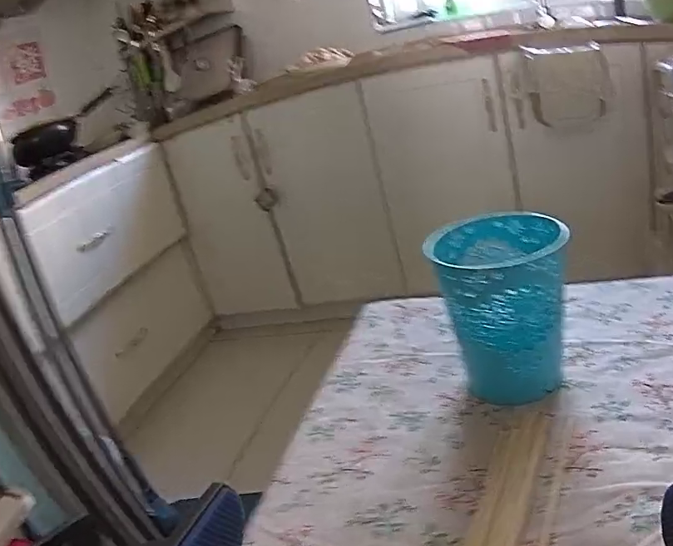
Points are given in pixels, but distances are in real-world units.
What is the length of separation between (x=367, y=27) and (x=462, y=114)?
74.8 centimetres

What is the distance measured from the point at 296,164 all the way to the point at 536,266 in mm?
1177

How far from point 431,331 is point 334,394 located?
15.3 centimetres

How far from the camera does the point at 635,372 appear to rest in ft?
1.456

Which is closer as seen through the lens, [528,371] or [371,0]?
[528,371]

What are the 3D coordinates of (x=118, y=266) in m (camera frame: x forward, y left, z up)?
(1.433, 0.655, 0.038)

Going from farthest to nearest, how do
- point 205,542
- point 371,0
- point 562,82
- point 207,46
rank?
point 207,46
point 371,0
point 562,82
point 205,542

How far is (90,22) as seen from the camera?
1.929 meters

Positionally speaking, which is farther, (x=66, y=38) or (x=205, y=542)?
(x=66, y=38)

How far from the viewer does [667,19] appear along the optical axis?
1011 millimetres

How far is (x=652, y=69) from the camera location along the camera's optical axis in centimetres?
102.2

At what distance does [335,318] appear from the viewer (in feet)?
5.579

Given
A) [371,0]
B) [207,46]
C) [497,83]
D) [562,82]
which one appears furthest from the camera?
[207,46]

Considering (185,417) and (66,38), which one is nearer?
(185,417)

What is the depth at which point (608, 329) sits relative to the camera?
20.67 inches

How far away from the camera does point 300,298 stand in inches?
67.21

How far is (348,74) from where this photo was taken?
133.3cm

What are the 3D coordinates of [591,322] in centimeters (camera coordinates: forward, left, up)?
(54.7, -29.9, -5.4)

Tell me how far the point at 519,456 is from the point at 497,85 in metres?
1.057

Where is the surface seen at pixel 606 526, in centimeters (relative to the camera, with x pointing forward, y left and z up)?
(30.0, -19.1, -18.4)

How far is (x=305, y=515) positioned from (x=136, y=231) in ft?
4.274

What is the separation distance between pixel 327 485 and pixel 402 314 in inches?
12.20

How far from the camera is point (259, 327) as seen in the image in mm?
1826
